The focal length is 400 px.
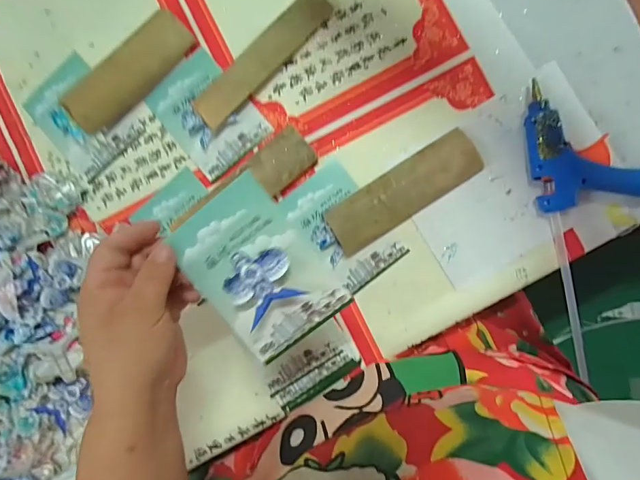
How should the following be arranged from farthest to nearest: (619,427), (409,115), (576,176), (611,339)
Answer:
(611,339) → (409,115) → (576,176) → (619,427)

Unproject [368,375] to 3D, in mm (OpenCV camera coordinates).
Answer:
(44, 122, 365)

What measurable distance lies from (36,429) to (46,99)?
0.352m

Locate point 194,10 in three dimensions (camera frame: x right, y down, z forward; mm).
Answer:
(-137, -249, 437)

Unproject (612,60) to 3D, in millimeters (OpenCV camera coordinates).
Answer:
(273, -167, 379)

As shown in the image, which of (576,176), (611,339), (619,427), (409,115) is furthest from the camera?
(611,339)

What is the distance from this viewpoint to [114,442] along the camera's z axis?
0.265 meters

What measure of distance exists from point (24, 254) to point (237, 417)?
27.9cm

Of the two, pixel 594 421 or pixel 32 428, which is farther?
pixel 32 428

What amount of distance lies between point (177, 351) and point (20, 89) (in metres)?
0.378

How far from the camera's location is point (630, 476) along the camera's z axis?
0.175 metres

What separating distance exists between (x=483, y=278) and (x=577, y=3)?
11.08 inches

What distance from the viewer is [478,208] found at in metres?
0.399

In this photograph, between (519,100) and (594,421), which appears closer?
(594,421)

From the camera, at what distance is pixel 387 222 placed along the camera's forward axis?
398 millimetres

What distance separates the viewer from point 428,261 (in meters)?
0.405

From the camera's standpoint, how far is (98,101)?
42.1 centimetres

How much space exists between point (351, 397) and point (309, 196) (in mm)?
199

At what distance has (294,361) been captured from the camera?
402mm

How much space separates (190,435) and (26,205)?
299 millimetres

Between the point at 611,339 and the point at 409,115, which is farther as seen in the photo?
the point at 611,339

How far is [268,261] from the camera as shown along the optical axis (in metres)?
0.284

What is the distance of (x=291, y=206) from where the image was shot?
0.419 meters
